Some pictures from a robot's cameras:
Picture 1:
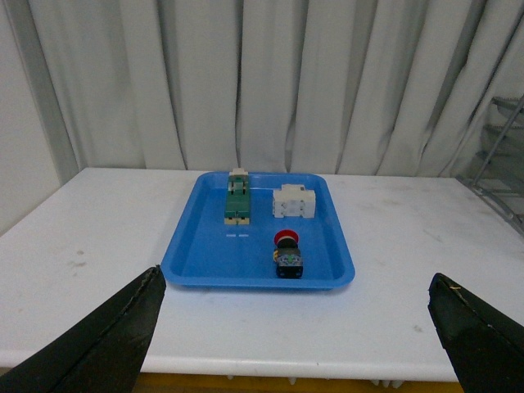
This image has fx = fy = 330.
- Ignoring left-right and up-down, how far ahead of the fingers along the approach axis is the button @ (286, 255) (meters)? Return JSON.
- {"answer_m": 0.281}
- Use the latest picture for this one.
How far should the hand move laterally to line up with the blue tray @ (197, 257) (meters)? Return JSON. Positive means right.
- {"right_m": -0.107}
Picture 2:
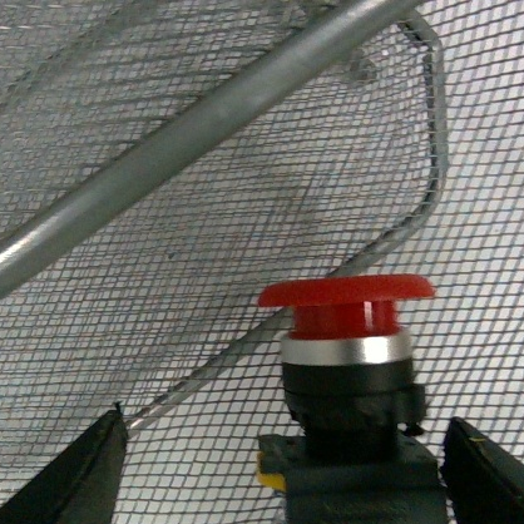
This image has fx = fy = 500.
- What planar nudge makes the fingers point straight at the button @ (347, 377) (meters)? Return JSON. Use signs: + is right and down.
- {"right_m": 0.012, "down_m": -0.013}
